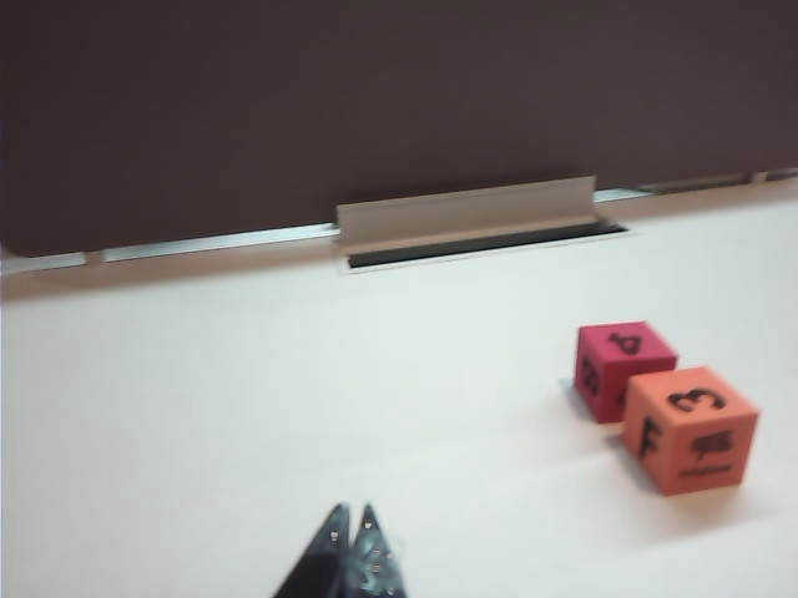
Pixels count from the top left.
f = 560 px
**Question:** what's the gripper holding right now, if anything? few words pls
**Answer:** nothing, it's empty

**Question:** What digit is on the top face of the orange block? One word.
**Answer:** Three

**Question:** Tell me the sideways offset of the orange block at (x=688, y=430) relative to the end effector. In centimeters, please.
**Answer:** 16 cm to the right.

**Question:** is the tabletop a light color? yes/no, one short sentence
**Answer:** Yes, the tabletop is white.

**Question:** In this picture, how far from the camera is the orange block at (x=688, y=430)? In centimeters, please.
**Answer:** 31 cm.

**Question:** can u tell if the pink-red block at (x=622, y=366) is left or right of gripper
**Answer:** Right.

